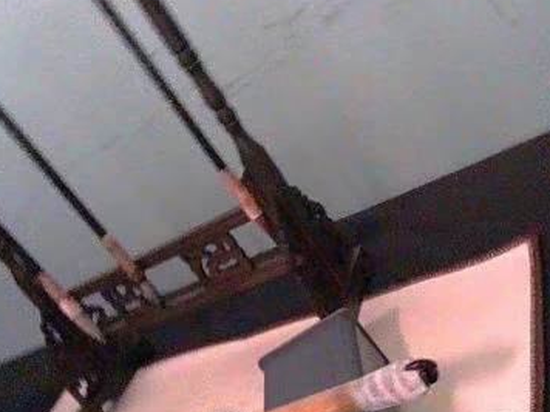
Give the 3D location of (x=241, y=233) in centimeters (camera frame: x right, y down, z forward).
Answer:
(-3.3, 3.0, 64.0)

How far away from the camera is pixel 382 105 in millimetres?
518

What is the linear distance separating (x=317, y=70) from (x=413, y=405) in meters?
0.307

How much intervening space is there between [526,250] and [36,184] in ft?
1.761

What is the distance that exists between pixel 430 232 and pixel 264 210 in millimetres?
139

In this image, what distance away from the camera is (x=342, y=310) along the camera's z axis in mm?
333

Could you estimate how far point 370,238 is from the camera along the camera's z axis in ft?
1.687

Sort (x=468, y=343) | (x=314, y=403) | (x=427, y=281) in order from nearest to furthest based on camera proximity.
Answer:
(x=314, y=403)
(x=468, y=343)
(x=427, y=281)

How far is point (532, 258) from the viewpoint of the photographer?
0.343 m

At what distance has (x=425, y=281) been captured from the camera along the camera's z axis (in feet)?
1.308

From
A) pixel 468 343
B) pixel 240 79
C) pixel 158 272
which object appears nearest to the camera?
pixel 468 343

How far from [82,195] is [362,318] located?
1.283ft

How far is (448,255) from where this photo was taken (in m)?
0.415

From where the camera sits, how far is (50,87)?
62.0cm

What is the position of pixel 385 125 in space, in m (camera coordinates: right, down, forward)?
(0.096, -0.069, 0.525)

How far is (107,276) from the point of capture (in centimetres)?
49.0

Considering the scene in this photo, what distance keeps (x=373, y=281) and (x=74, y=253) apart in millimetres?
421

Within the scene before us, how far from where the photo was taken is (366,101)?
0.520 meters

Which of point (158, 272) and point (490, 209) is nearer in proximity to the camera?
point (490, 209)

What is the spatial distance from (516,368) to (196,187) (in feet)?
1.336

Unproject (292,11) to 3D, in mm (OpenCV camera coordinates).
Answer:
(15, -157, 503)

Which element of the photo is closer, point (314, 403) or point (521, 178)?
point (314, 403)

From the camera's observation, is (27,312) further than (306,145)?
Yes
